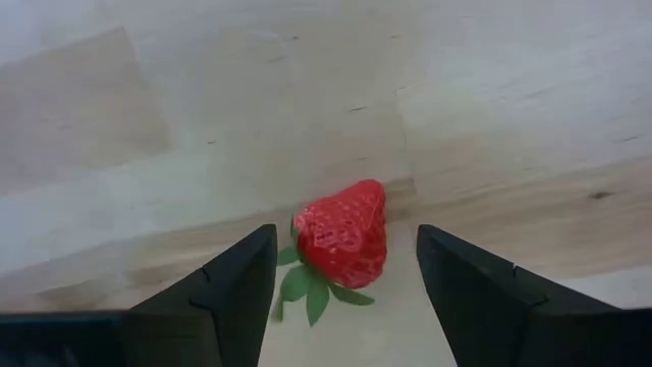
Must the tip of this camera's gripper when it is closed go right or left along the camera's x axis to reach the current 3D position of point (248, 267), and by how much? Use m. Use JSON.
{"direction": "left", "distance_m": 0.028}

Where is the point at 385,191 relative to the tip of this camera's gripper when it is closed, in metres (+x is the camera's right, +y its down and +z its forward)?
(0.012, -0.015, 0.014)

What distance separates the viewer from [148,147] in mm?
124

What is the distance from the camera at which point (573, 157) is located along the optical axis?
115mm

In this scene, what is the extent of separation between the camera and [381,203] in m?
0.111

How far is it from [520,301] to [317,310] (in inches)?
3.72

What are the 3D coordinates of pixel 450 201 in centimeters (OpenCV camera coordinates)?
(4.7, 0.7, 12.3)

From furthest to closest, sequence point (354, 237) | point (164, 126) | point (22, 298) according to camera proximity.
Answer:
point (22, 298), point (164, 126), point (354, 237)

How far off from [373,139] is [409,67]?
0.086 feet

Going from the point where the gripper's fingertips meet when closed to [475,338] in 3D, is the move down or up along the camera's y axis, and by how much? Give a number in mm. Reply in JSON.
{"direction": "down", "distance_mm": 18}

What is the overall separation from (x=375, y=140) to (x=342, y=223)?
0.034 m

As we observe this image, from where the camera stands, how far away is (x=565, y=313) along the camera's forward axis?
5.4 cm

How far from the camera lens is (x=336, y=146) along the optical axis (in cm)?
11.9

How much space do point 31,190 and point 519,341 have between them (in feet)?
0.568

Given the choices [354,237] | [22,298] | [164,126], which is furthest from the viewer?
[22,298]

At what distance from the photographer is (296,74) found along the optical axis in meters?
0.113

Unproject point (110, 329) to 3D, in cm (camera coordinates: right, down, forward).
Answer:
(-2.2, 1.5, 3.4)

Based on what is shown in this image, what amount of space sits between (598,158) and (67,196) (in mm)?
200

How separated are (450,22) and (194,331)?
0.358 feet

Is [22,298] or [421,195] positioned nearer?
[421,195]

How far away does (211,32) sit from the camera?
0.362 ft

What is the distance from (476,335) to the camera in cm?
7.6

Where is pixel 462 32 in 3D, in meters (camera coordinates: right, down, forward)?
(0.044, -0.048, 0.105)

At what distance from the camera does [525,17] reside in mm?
103

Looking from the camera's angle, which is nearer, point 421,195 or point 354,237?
point 354,237

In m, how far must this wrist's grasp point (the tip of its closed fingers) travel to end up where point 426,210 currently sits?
0.032

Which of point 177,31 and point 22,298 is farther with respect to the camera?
point 22,298
